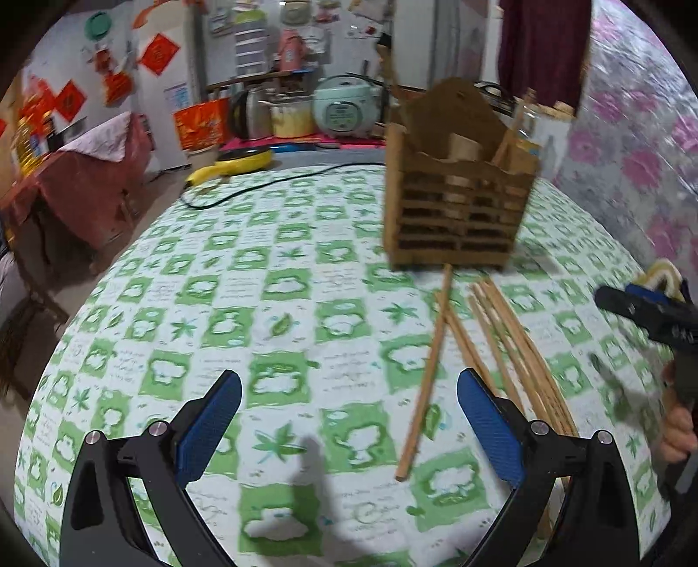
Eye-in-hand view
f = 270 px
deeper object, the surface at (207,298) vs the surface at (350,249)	the surface at (350,249)
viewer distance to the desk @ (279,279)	246 mm
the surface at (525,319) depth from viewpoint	215 mm
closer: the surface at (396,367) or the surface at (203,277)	the surface at (396,367)
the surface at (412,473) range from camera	125 mm
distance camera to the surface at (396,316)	216 mm
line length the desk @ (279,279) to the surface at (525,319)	237 mm
